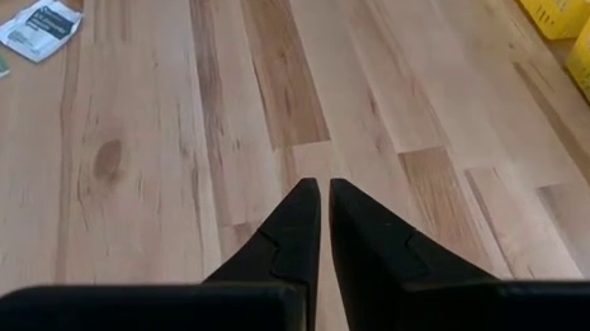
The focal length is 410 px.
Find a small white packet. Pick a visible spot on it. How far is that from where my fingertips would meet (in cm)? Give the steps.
Where the fingertips would meet: at (329, 191), depth ~ 10.9 cm
Small white packet: at (41, 29), depth ~ 32.4 cm
Ahead = object depth - fingertip depth = 32.4 - 10.9 = 21.5 cm
Right of the fingertips ~ -20.8 cm
Down from the fingertips ~ -9.2 cm
Straight-line distance = sqrt(ahead**2 + right**2 + down**2) = sqrt(21.5**2 + (-20.8)**2 + (-9.2)**2) = 31.3 cm
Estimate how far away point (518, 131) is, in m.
0.315
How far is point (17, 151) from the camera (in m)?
0.269
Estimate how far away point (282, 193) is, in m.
0.271
